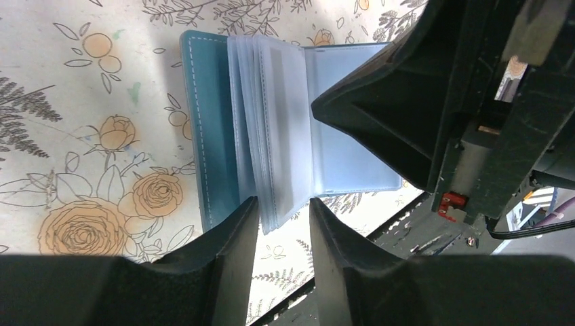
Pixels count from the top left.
Q: Estimate the real-world distance between the spot at pixel x=367, y=221 and the spot at pixel x=119, y=136. Report lengths in mm. A rough figure will do. Format: JSON
A: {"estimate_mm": 188}
Q: the spot at pixel x=292, y=125 further from lens than the blue cover near x=211, y=136
Format: JSON
A: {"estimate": true}
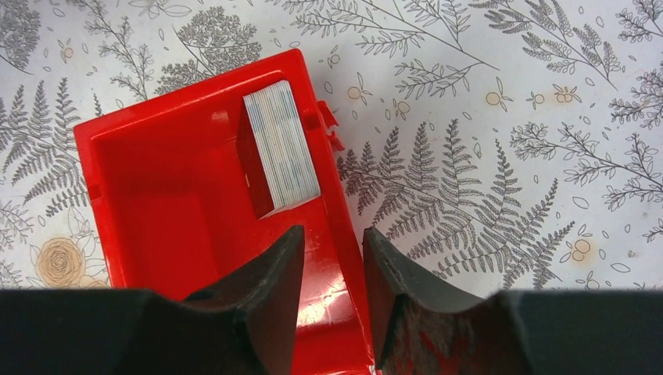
Q: Estimate the real-world distance between the red bin near x=169, y=203 and the spot at pixel x=112, y=22. Report lengths in mm. A rough figure will do. Format: JSON
A: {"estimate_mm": 154}
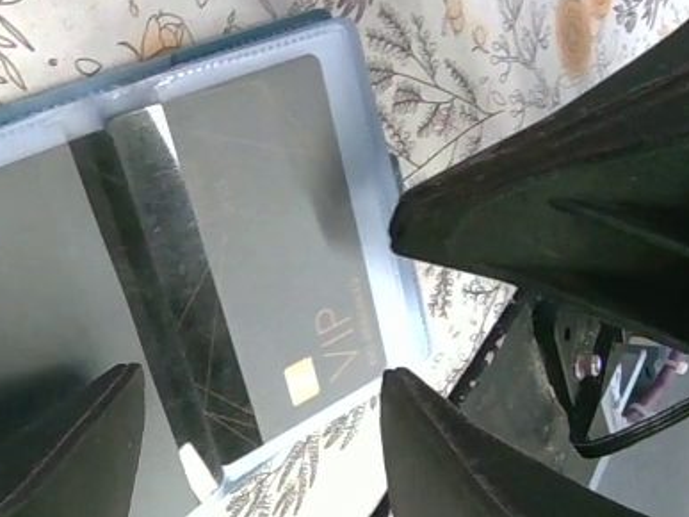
Q: Estimate the real-world distance between the spot at pixel x=269, y=455 and the spot at pixel x=45, y=106. Report lengths in mm. A rough figure will do. Format: JSON
A: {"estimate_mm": 97}
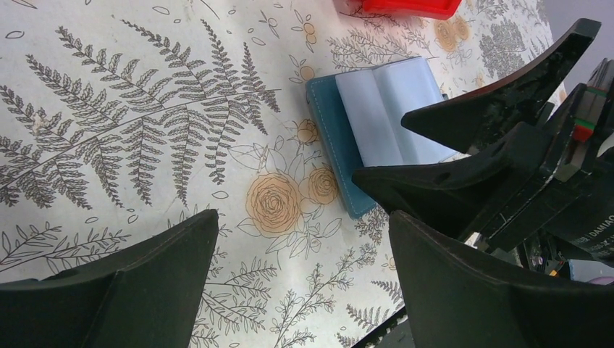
Q: Estimate the real-world distance between the card holder near x=363, y=123 and the spot at pixel x=593, y=251. Report lengths in mm. A rough figure will do. Format: JSON
A: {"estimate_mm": 147}
